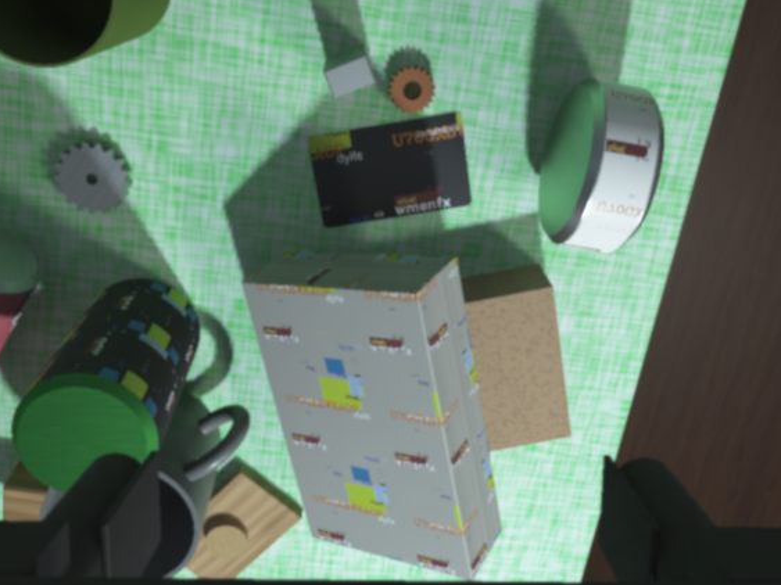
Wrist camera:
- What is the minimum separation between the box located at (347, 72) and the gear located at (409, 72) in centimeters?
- 1.1 centimetres.
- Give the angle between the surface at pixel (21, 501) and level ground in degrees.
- 0°.
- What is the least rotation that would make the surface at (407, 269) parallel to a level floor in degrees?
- 90°.
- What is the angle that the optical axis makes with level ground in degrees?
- 67°.
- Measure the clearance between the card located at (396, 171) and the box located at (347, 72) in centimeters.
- 2.6 centimetres.
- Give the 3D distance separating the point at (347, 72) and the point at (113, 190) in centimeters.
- 15.3 centimetres.
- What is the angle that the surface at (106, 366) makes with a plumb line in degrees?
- 0°.
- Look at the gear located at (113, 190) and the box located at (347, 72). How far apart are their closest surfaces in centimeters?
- 12.2 centimetres.
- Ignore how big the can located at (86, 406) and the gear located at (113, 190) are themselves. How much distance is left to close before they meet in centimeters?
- 4.1 centimetres.
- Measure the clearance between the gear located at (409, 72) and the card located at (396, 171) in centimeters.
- 0.4 centimetres.
